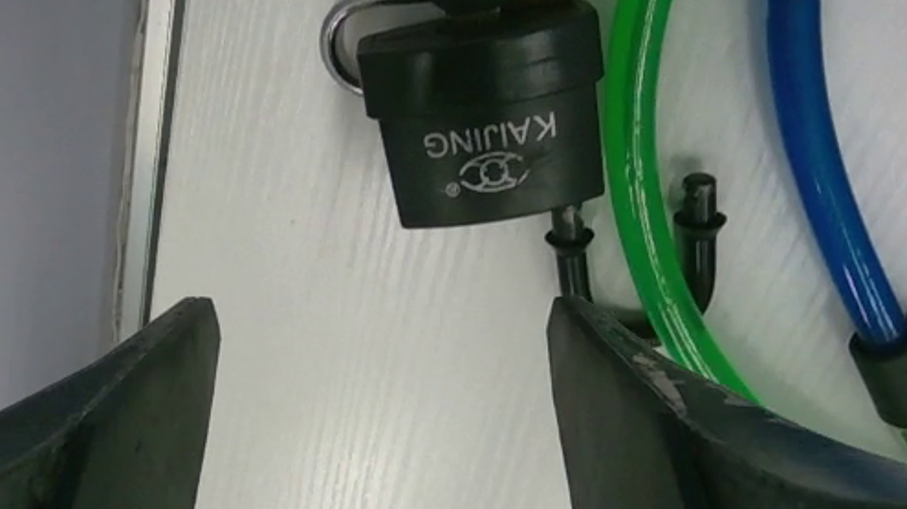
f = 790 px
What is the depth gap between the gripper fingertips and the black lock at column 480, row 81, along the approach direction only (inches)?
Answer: 2.3 in
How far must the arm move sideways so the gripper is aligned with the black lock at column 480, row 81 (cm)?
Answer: 2.3 cm right
